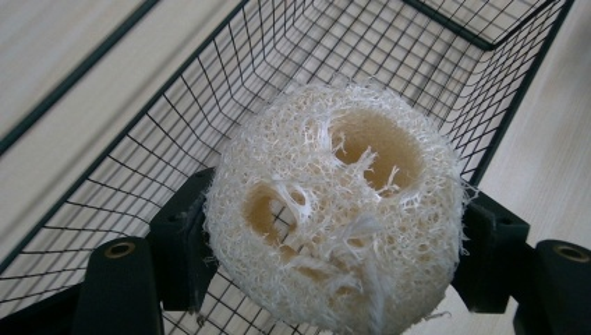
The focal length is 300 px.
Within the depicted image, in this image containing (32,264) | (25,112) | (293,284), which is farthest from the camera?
(25,112)

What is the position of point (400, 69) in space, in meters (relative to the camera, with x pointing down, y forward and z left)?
(-0.079, 0.243, -0.084)

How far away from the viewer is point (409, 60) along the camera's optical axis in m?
0.24

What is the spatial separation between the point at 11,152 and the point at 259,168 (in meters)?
0.23

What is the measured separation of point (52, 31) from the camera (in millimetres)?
228

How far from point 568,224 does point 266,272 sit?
0.857 feet

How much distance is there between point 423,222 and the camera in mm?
65

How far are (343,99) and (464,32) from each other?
24.0 centimetres

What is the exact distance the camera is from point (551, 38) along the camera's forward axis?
160 millimetres

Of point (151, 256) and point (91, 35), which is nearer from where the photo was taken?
point (151, 256)

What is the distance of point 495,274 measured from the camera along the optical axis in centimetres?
7.0

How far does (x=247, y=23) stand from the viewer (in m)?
0.24

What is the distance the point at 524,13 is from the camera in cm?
25.6

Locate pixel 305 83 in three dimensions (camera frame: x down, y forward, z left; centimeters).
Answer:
(-6.5, 23.4, -0.8)

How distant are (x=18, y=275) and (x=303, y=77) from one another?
0.23 meters

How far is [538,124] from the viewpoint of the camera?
9.42 inches

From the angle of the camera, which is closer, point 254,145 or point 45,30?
point 254,145
